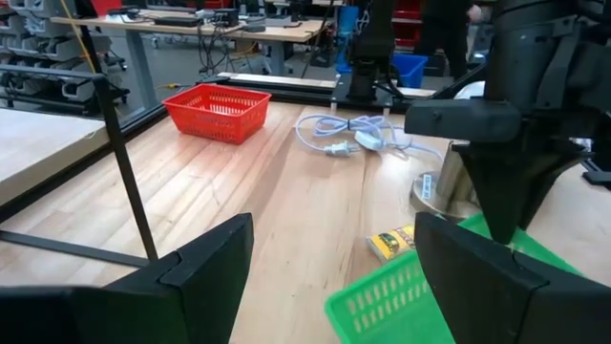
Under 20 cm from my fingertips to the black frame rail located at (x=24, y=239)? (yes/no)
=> No.
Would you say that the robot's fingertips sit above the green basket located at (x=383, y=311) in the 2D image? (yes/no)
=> Yes.
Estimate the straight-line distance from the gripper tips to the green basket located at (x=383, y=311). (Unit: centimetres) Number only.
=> 16.5
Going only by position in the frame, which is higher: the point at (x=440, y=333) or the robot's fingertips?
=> The robot's fingertips.
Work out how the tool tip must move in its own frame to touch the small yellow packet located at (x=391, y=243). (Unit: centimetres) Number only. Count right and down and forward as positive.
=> 7.2, 11.2, 16.8
